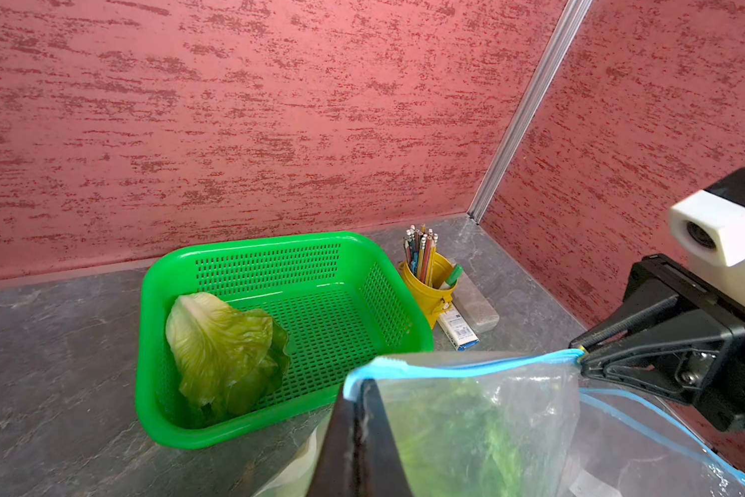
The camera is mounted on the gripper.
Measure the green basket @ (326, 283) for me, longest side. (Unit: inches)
Around 14.7 in long.

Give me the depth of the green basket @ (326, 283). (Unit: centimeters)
About 64.2 cm from the camera.

